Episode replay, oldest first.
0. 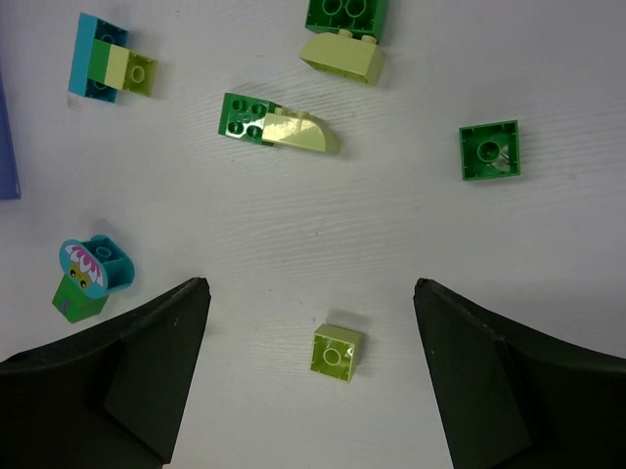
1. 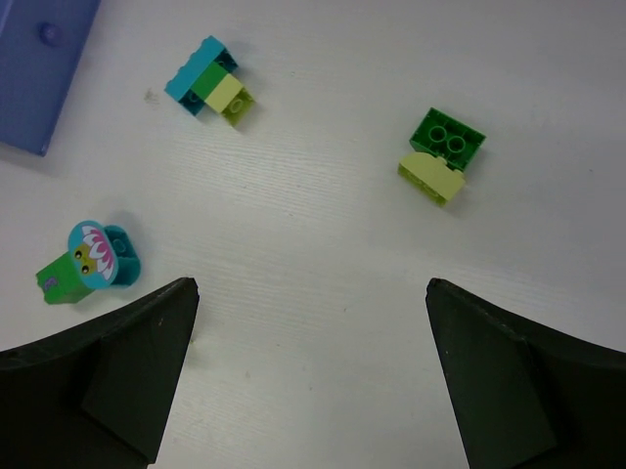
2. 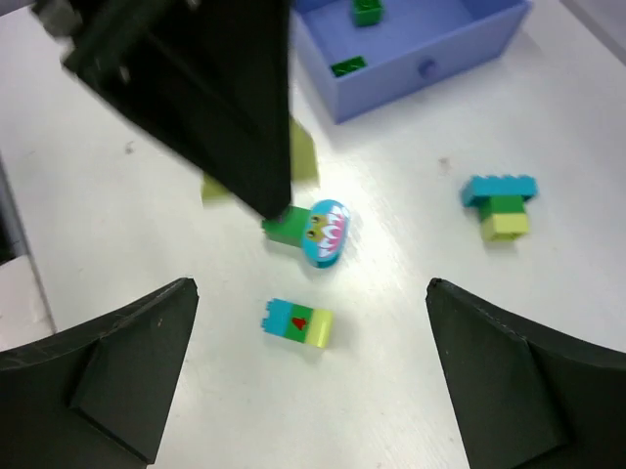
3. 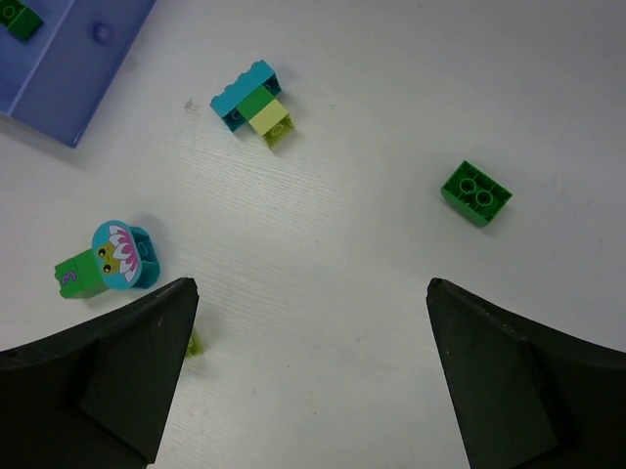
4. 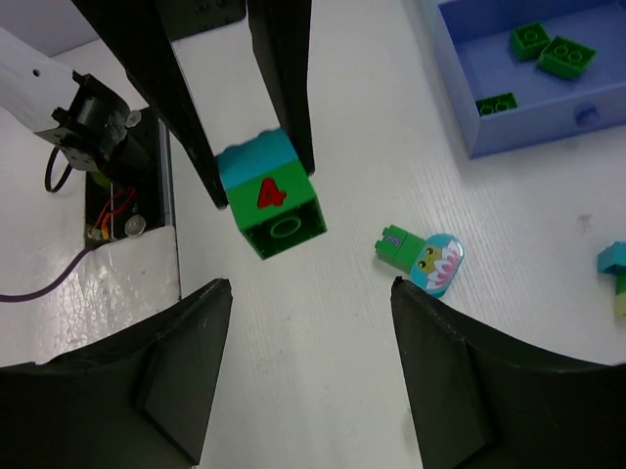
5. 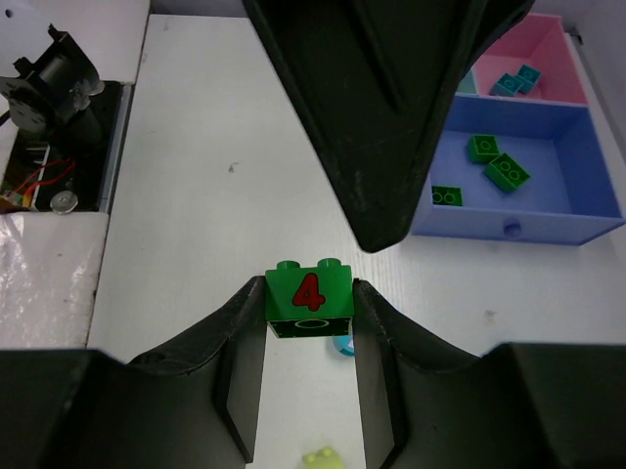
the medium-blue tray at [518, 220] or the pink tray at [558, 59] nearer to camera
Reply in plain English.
The medium-blue tray, I think.
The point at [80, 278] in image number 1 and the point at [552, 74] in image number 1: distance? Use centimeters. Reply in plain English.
Around 42.0cm, point to point.
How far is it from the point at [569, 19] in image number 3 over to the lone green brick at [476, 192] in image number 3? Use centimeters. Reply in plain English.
Approximately 19.0cm.
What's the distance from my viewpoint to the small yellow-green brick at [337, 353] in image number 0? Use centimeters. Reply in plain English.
Its depth is about 27.7cm.
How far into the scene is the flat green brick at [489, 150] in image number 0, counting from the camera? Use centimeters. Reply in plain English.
Its depth is about 22.5cm.
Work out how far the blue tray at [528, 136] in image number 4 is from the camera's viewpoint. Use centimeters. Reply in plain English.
The depth is 40.0cm.
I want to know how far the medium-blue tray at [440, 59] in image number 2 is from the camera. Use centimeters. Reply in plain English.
It's roughly 40.7cm from the lens.
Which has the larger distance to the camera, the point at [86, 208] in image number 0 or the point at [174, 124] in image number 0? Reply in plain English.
The point at [86, 208] in image number 0, I'd say.
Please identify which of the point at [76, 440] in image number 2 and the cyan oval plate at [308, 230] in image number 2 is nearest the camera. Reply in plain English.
The closer one is the point at [76, 440] in image number 2.
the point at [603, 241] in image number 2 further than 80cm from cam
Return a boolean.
false
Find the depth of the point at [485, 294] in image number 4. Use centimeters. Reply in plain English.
37.6cm.
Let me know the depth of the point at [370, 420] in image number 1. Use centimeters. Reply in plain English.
Somewhere near 29.6cm.
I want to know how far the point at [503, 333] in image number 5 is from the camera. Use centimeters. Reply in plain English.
It's about 43.1cm away.
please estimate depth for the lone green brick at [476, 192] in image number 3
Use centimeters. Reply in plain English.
It's about 31.6cm away.
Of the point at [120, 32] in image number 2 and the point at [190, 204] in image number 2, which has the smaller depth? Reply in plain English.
That would be the point at [120, 32] in image number 2.
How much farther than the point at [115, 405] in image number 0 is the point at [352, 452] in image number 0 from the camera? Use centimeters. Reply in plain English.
Depth difference is 22.4cm.
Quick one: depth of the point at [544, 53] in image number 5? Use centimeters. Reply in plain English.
58.0cm.
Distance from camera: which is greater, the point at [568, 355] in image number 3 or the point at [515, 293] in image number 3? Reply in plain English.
That would be the point at [515, 293] in image number 3.
